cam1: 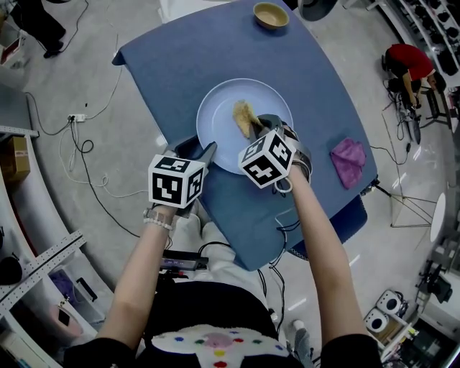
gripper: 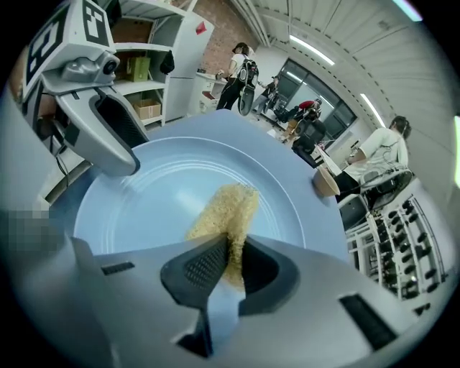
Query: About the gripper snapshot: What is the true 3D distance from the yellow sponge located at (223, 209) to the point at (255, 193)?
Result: 4.0 centimetres.
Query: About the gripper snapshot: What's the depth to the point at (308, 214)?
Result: 22.2 centimetres.
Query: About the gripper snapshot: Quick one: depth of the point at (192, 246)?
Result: 6.6 centimetres.
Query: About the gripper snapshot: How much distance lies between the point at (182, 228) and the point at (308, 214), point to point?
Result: 26.3 centimetres.
